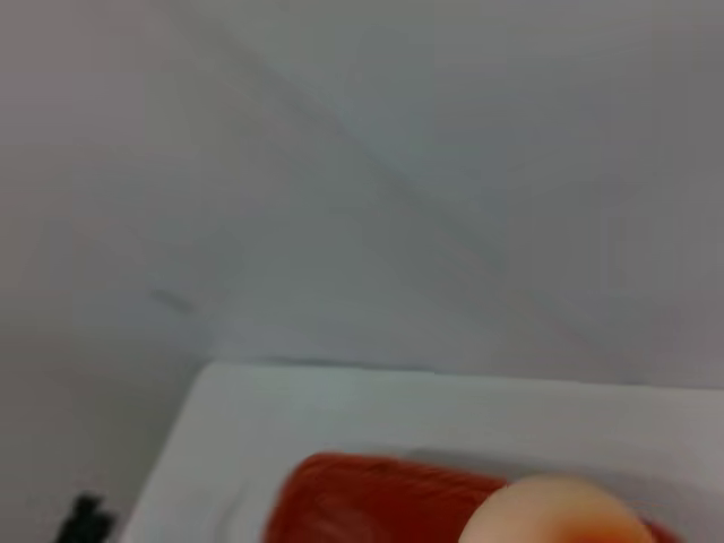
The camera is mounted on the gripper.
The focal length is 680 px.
Prompt: What's the z-distance of the spot at (x=636, y=238) from the camera?
A) 11.6 inches B) 5.5 inches
Response: A)

Prompt: I'd like the distance from the camera to the spot at (x=248, y=86).
A) 10.5 inches B) 21.3 inches
Response: A)

Prompt: Does the spot at (x=279, y=205) sit beyond the 30 inches mark from the camera?
A) Yes B) No
Response: B)

Prompt: depth from camera for the spot at (x=346, y=416)
A) 24.7 inches B) 17.2 inches
Response: A)

Prompt: Depth to the spot at (x=174, y=22), please.
A) 4.5 inches B) 9.6 inches C) 2.1 inches
Response: B)

Prompt: Checking: how far is the spot at (x=413, y=449) from my camera right now?
A) 37.4 inches B) 21.9 inches
Response: B)

Prompt: What's the distance to the spot at (x=380, y=290) from the camera position?
A) 16.8 inches B) 36.1 inches
Response: A)

